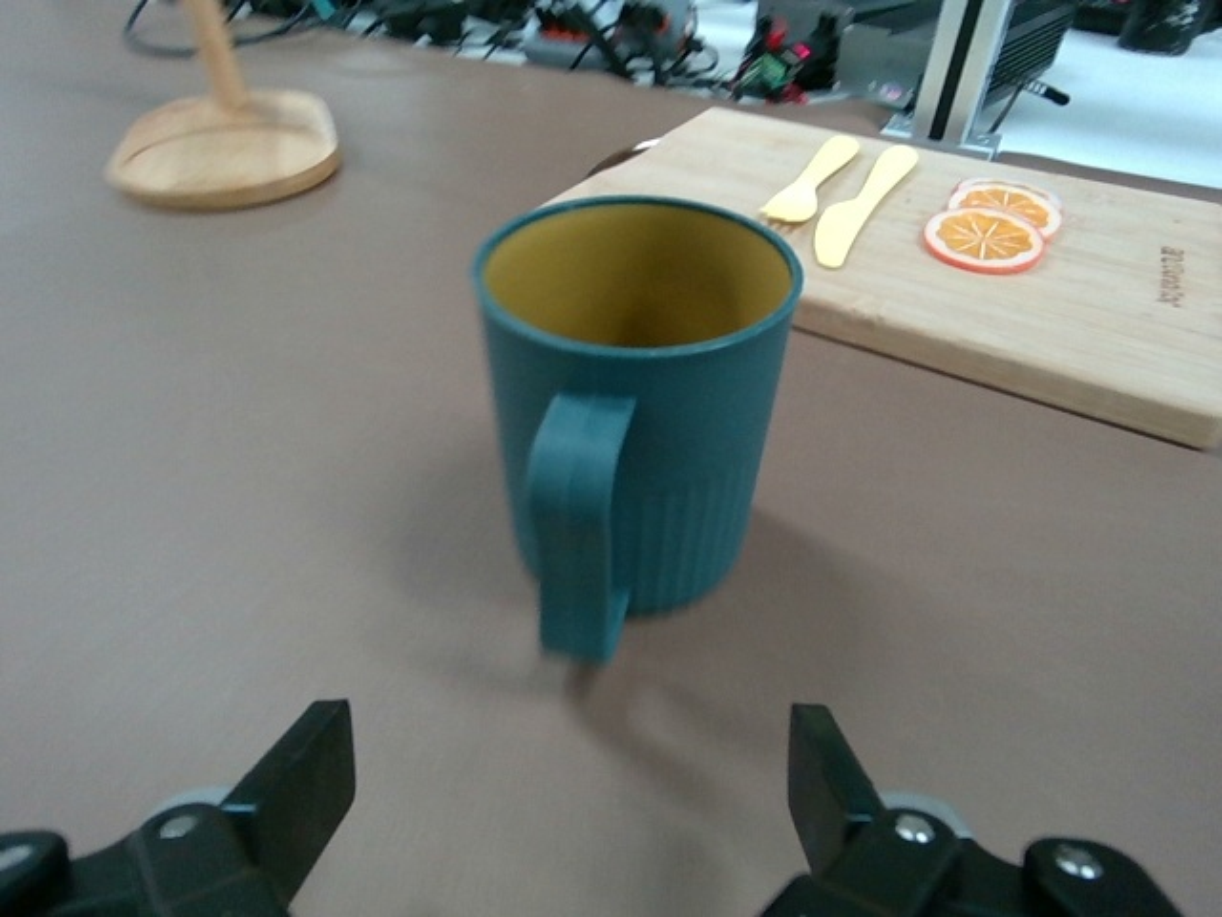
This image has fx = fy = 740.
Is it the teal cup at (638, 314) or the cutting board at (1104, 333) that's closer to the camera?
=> The teal cup is closest.
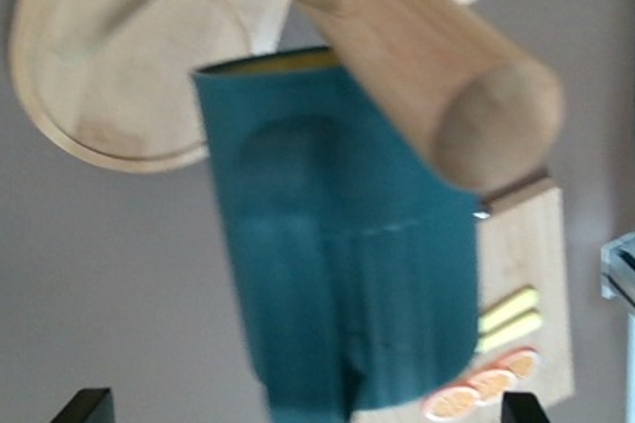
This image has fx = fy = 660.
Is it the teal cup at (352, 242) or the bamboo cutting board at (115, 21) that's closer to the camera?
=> The teal cup is closest.
